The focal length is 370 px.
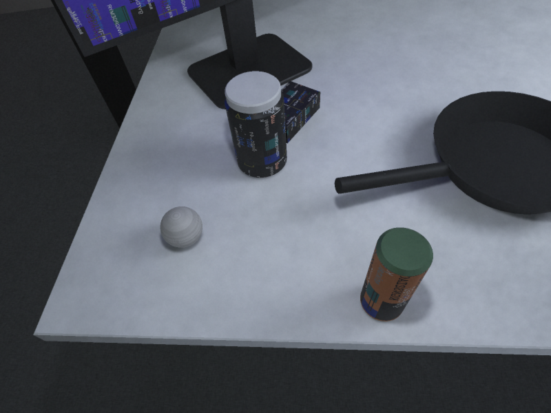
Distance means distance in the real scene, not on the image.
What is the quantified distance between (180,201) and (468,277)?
0.418 m

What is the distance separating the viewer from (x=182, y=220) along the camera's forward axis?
48.4cm

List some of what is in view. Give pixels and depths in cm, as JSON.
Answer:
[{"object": "monitor", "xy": [206, 73], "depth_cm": 74.8}, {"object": "jar", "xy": [257, 122], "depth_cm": 49.1}, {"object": "can", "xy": [394, 272], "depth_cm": 34.1}, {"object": "ball", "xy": [181, 226], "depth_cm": 48.2}]

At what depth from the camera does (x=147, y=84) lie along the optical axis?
0.756 meters

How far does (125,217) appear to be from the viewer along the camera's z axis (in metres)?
0.560

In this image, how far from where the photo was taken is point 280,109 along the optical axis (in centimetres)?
50.0

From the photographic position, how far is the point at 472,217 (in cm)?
52.2

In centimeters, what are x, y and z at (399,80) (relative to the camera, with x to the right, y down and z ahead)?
(23.9, -24.2, 71.1)

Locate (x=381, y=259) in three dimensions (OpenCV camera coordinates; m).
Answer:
(0.100, 0.050, 0.349)

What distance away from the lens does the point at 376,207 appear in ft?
1.780

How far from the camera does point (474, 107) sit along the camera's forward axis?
61.4 cm

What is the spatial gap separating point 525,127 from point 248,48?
51.7cm

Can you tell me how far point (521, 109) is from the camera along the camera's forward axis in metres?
0.608

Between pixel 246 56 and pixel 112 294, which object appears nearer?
pixel 112 294

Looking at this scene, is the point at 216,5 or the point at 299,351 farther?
the point at 299,351

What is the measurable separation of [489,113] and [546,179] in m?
0.144

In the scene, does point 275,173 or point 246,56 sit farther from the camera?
point 246,56

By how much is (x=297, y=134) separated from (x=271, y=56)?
0.232 m
